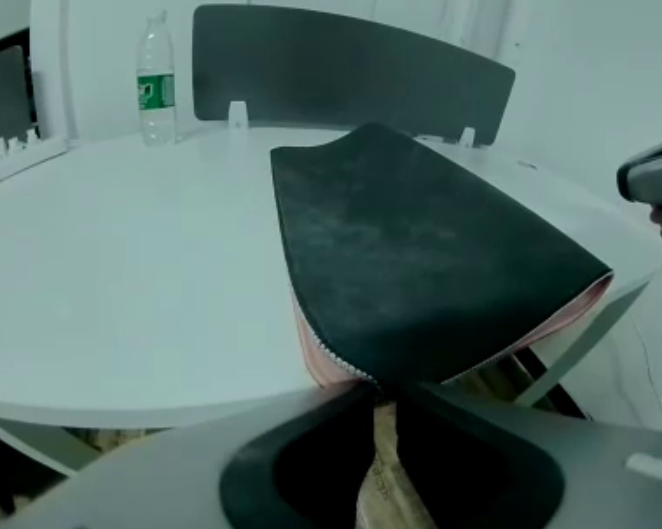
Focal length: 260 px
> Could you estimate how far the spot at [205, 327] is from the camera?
Around 0.131 metres.
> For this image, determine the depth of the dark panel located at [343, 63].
Around 0.484 metres.
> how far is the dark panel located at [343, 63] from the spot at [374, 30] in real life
Around 0.100 metres.
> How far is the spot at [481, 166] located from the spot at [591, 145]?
Around 0.467 metres.
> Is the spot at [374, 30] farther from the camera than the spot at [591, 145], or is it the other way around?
The spot at [591, 145].
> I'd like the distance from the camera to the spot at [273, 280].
Around 0.164 metres.
